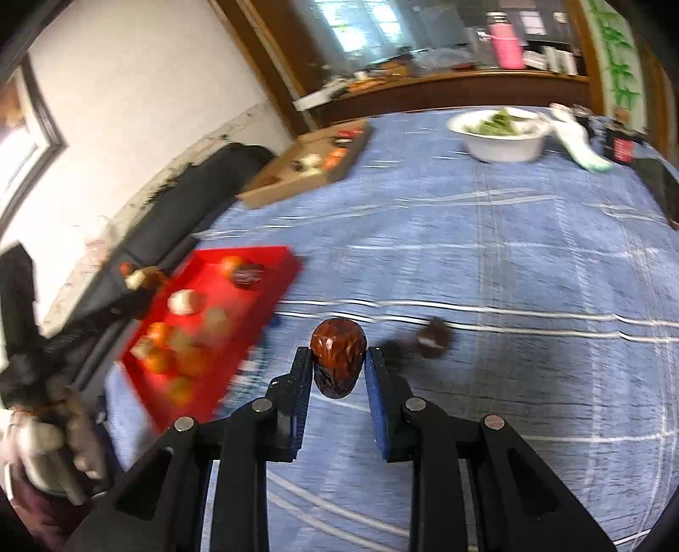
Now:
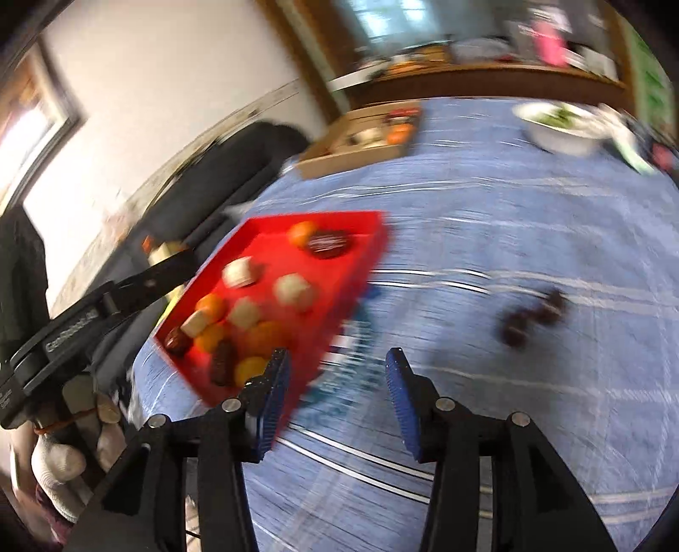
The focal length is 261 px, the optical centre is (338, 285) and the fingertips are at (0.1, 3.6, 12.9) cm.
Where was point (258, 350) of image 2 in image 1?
[183, 371]
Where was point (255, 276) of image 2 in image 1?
[193, 305]
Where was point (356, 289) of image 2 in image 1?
[263, 319]
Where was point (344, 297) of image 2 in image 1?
[252, 326]
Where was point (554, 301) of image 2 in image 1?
[435, 331]
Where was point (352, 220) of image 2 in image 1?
[266, 255]
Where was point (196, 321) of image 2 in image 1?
[144, 345]
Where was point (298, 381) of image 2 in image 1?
[207, 398]
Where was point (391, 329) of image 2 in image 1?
[283, 356]
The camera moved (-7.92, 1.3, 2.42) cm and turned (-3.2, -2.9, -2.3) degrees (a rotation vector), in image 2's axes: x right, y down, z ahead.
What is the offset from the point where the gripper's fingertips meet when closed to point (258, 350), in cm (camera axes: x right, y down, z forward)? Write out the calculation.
Same point in image 1: (183, 371)
Lens distortion: too large to triangulate
Depth ≈ 20.2 cm
Right of the camera ≈ -6.6 cm
Down from the camera ≈ 5.3 cm
Offset = (right, down, depth) - fingertips = (-6.6, 5.3, 20.2) - (0.1, 3.6, 12.9) = (-6.7, 1.7, 7.3) cm
Between the fingers? no
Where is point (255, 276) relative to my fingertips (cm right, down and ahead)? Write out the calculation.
Same point in image 1: (193, 305)
Lens distortion: too large to triangulate
Depth ≈ 30.3 cm
Right of the camera ≈ -10.0 cm
Down from the camera ≈ -1.2 cm
Offset = (right, down, depth) - fingertips = (-10.0, -1.2, 30.3) - (0.1, 3.6, 12.9) = (-10.1, -4.8, 17.4) cm
Between the fingers? no
